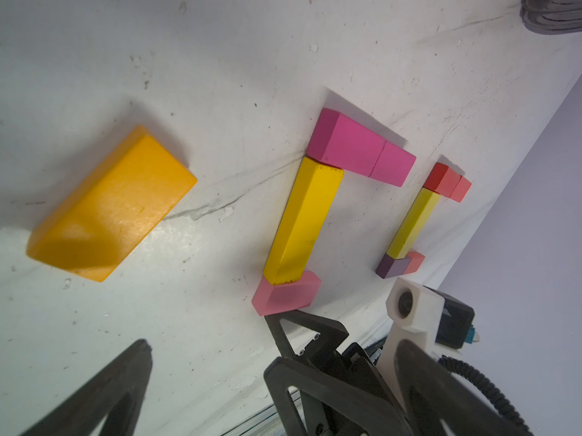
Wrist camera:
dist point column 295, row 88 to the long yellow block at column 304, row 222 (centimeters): 7.9
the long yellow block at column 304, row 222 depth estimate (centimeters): 17.1
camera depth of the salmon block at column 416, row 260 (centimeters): 37.4
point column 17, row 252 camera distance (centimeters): 9.0
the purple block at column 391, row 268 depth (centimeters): 32.6
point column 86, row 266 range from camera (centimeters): 9.4
